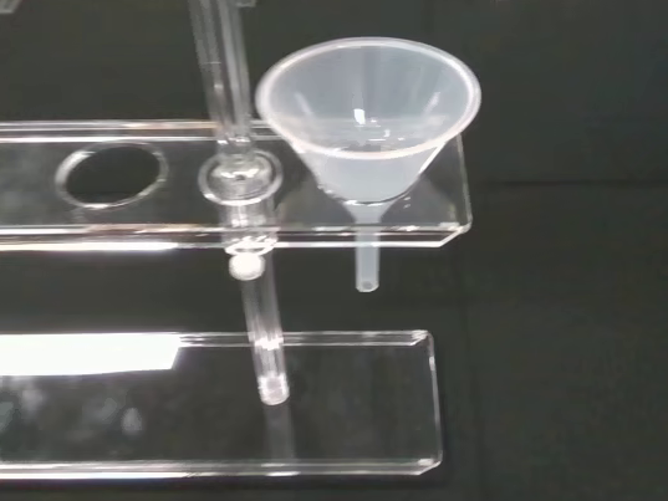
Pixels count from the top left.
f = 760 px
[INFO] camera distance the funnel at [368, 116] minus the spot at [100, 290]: -194 mm
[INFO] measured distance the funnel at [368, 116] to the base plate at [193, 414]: 223 mm
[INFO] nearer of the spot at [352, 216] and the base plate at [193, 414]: the spot at [352, 216]
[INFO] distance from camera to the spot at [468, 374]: 479 mm
